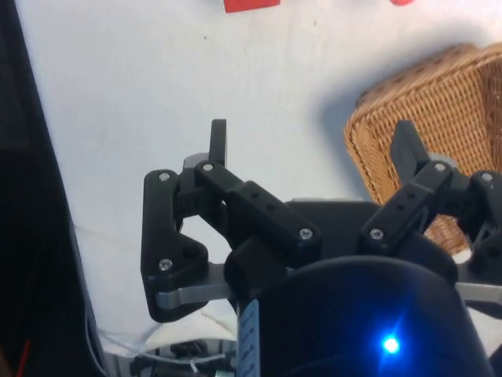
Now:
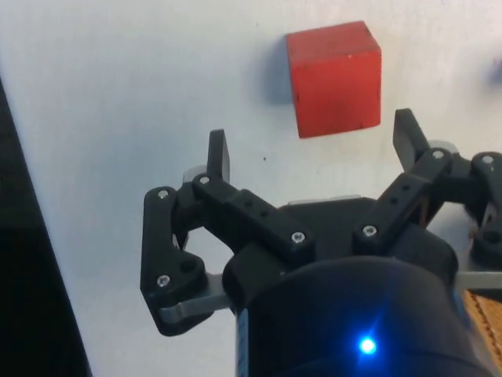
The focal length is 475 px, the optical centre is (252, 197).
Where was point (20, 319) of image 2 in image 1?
out of view
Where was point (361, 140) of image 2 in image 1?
[276, 24]
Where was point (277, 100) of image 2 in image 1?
out of view
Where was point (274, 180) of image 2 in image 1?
[213, 56]
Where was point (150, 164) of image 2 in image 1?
[119, 39]
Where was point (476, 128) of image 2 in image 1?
[356, 17]
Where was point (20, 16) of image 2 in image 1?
out of view
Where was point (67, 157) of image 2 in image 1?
[56, 31]
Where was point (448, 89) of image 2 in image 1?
out of view
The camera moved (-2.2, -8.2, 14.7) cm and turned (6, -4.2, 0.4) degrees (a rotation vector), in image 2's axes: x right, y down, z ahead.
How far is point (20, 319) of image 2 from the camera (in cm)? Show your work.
In image 1: out of view, so can't triangulate
Depth: about 134.1 cm
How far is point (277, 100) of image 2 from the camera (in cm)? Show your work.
In image 1: out of view, so can't triangulate
Depth: about 33.2 cm
